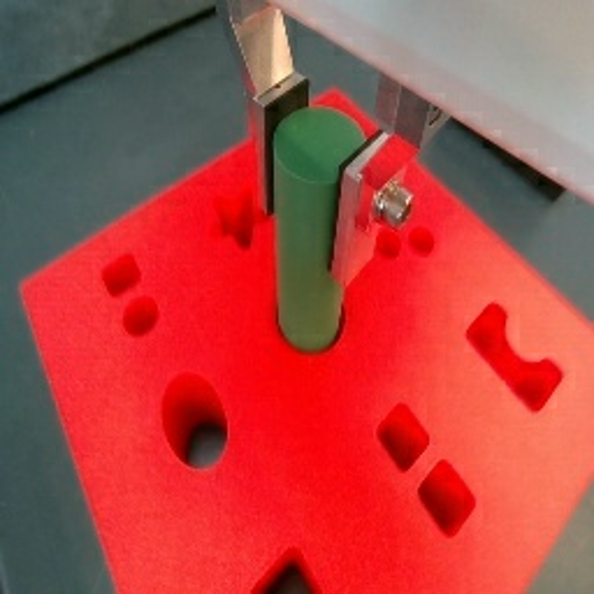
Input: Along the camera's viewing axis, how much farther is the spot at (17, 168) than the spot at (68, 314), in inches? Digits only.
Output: 4.8
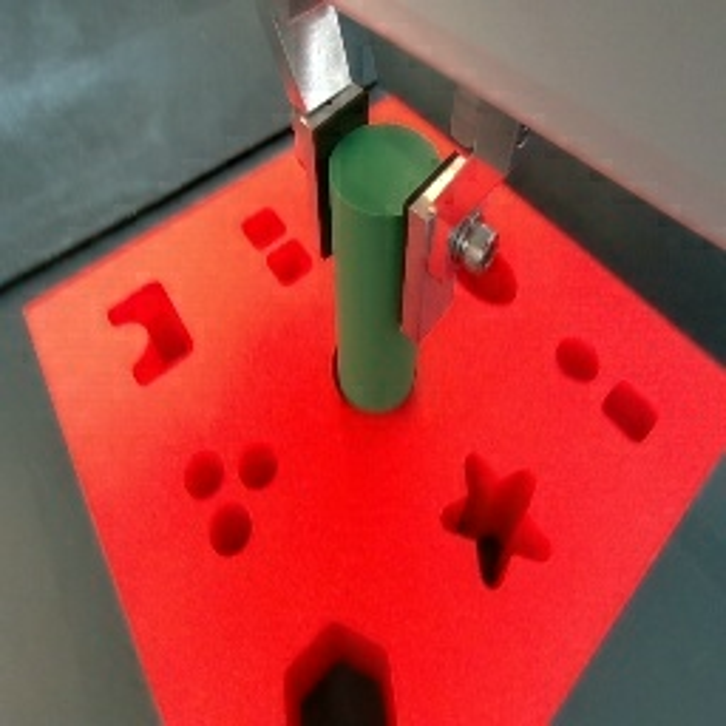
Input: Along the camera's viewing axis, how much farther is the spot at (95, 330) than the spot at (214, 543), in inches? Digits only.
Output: 1.6
